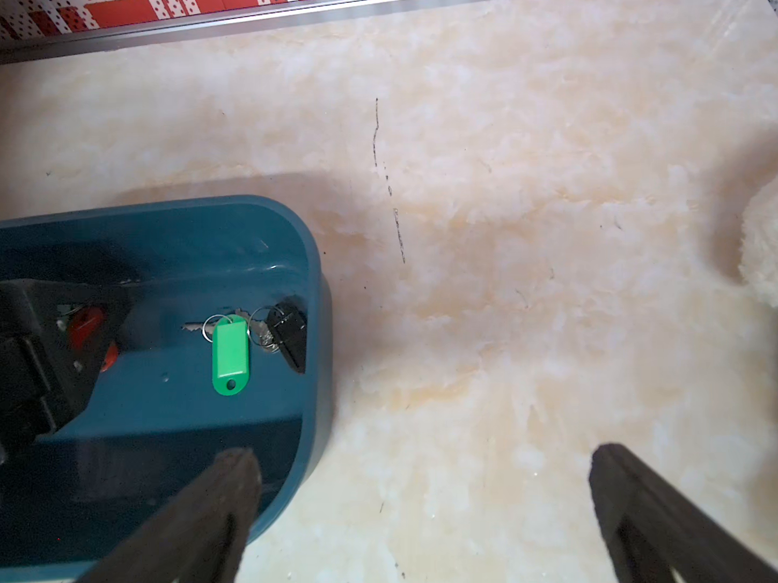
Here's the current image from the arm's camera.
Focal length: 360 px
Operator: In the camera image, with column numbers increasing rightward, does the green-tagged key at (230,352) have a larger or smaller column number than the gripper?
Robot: smaller
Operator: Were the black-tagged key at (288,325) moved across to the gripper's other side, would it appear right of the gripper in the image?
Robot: yes
